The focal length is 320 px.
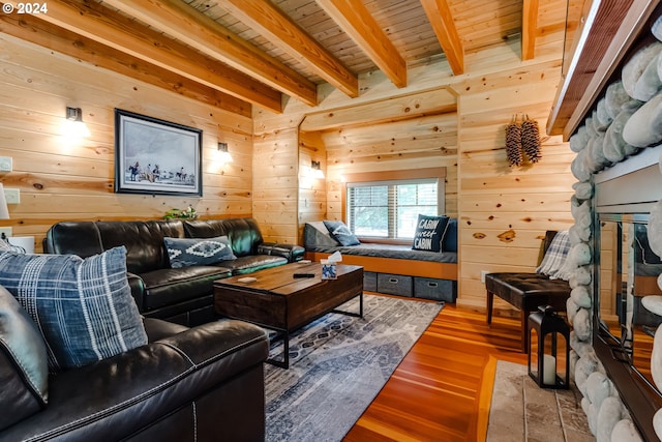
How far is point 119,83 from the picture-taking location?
3.15m

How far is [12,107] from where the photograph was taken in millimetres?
2514

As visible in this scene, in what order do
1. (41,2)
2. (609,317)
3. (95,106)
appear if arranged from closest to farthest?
(609,317) < (41,2) < (95,106)

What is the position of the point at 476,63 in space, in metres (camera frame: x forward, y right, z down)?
(3.15, 1.44, -1.56)

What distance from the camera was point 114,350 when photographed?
973 mm

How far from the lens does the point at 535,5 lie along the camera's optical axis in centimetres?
223

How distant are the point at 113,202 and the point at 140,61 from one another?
1495mm

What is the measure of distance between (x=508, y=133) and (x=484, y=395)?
2273mm

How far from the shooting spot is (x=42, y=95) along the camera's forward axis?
2.66 metres

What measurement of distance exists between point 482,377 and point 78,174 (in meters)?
3.62

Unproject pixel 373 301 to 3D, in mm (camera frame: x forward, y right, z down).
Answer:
(3463, 468, 880)

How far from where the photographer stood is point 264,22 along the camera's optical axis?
8.16 feet

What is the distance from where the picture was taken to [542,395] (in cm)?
170

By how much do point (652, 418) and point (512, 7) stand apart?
2929 millimetres

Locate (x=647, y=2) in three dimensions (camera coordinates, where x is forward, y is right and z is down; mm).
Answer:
(750, 746, -515)

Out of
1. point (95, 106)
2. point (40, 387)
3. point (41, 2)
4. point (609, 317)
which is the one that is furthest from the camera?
point (95, 106)

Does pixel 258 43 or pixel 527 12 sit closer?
pixel 527 12

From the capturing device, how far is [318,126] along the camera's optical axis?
428 cm

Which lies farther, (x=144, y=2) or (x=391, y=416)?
(x=144, y=2)

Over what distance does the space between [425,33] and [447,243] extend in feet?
7.46

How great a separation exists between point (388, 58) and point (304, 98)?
4.13ft

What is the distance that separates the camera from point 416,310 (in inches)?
125

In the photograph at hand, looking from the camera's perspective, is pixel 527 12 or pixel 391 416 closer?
pixel 391 416
